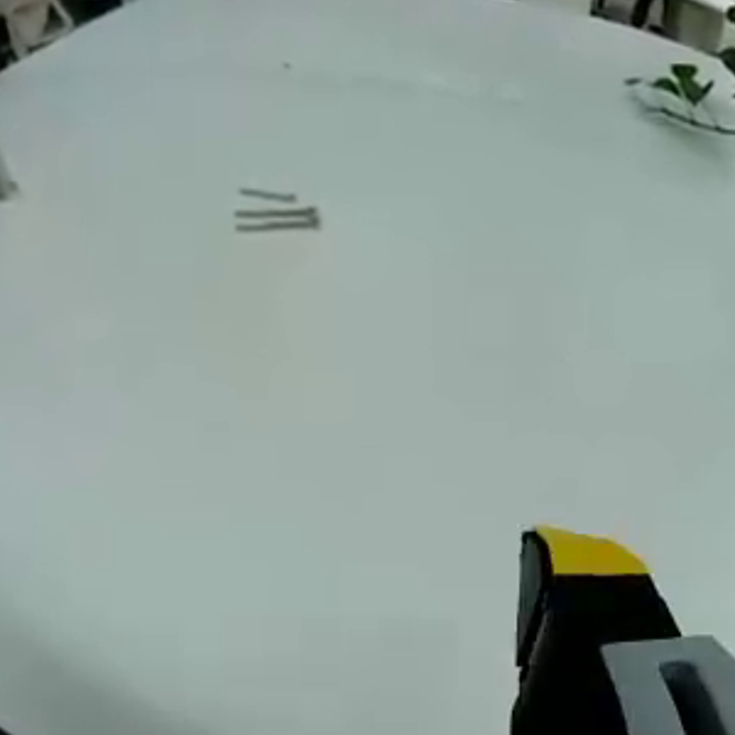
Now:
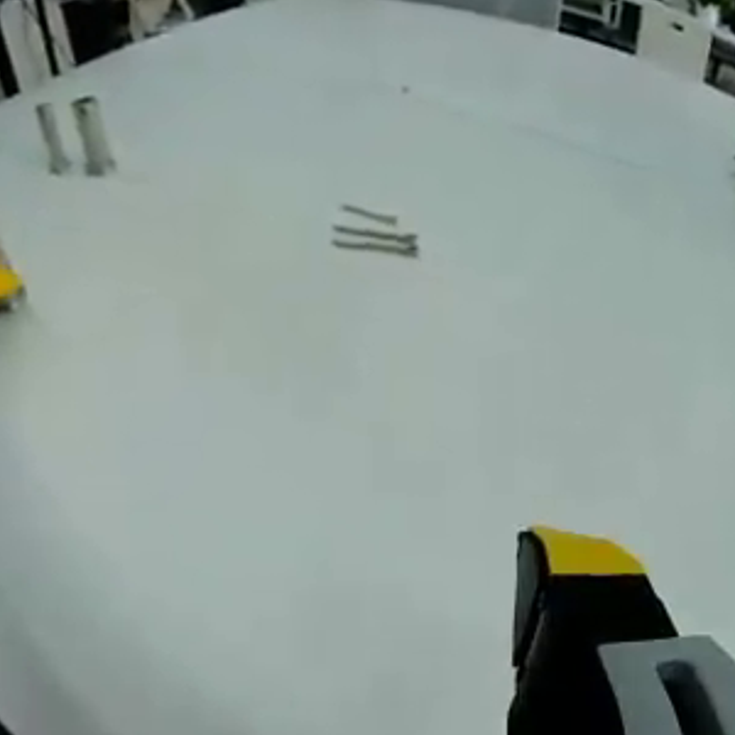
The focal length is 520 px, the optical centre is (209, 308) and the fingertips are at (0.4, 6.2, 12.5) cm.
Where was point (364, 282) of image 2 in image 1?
[271, 263]
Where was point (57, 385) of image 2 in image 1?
out of view
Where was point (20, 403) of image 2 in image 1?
out of view
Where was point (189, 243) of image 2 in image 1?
[99, 254]
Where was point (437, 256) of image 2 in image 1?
[341, 223]
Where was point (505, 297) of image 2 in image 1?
[413, 252]
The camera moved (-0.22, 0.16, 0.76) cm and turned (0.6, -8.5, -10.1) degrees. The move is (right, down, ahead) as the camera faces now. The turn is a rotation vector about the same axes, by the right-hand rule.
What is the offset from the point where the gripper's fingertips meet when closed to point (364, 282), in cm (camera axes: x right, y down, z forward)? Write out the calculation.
In image 1: (271, 263)
Lens distortion: small
Without the rotation = (271, 263) rotated by (-0.6, 8.5, 10.1) degrees = (358, 286)
Disparity in x = 358 - 364 = -6 px, too small to triangulate
Estimated depth: about 28.0 cm
Right of the camera: about 8.6 cm
Down from the camera: about -1.4 cm
From the fingertips = (right, down, depth) - fingertips = (8.6, -1.4, 28.0) - (0.4, 6.2, 12.5) = (8.2, -7.6, 15.5) cm
Is that point where the fingertips would close? no
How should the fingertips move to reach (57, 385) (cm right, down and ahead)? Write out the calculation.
In image 1: out of view, so can't triangulate
Estimated depth: about 25.2 cm
Right of the camera: about -7.6 cm
Down from the camera: about 3.9 cm
From the fingertips = (right, down, depth) - fingertips = (-7.6, 3.9, 25.2) - (0.4, 6.2, 12.5) = (-8.0, -2.3, 12.7) cm
Is that point where the fingertips would close? no
